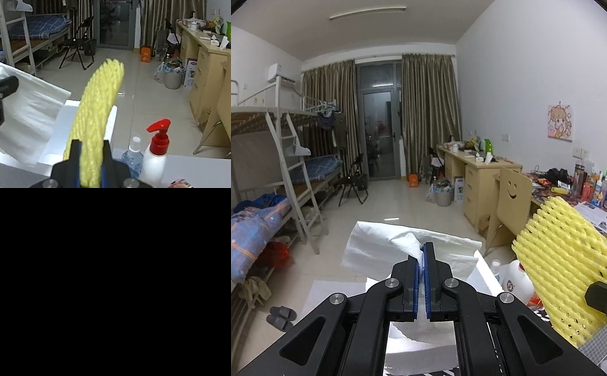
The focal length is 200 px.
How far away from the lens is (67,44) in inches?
122.30

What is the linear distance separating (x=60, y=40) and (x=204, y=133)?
2.800m

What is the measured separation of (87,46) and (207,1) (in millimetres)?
2293

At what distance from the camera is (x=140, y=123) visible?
1853 millimetres

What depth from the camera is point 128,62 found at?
3279mm

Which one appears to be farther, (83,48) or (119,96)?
(83,48)

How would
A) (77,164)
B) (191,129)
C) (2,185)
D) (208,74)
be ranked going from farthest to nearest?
1. (191,129)
2. (208,74)
3. (2,185)
4. (77,164)

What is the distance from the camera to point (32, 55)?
6.559 feet

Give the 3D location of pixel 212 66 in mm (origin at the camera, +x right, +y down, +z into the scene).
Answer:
(846, -229, 1573)

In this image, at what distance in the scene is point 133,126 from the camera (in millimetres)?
1813

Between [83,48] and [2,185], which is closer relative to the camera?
[2,185]

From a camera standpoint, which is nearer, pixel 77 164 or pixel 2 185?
pixel 77 164

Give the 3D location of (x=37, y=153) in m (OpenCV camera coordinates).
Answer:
(-0.088, 0.070, 0.212)

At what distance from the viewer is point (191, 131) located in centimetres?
177.5

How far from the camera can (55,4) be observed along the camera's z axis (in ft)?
11.384

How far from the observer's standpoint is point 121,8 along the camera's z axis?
3.583 metres

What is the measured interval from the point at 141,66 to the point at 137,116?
138.9 centimetres

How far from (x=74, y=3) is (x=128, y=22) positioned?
1.082m

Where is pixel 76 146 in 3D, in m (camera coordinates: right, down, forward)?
(-0.020, 0.028, 0.104)

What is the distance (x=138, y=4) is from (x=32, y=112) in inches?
146.85

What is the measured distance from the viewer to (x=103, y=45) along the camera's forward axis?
3966mm

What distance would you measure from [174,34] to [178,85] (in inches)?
35.85

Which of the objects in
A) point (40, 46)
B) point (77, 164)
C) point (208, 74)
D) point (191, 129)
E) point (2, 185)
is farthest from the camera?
point (40, 46)
